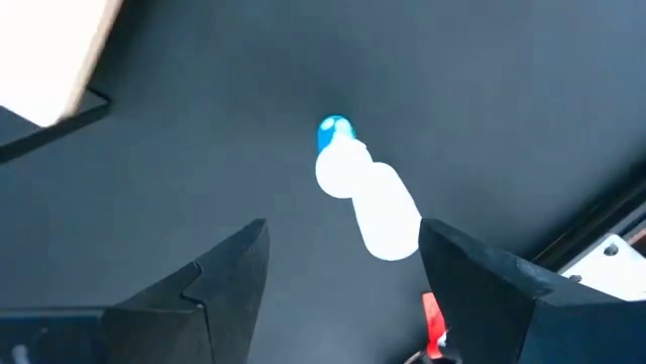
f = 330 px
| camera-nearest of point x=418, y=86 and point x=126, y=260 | point x=418, y=86 |
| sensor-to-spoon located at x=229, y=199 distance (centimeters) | no spoon in view |
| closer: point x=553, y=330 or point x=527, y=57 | point x=553, y=330 |
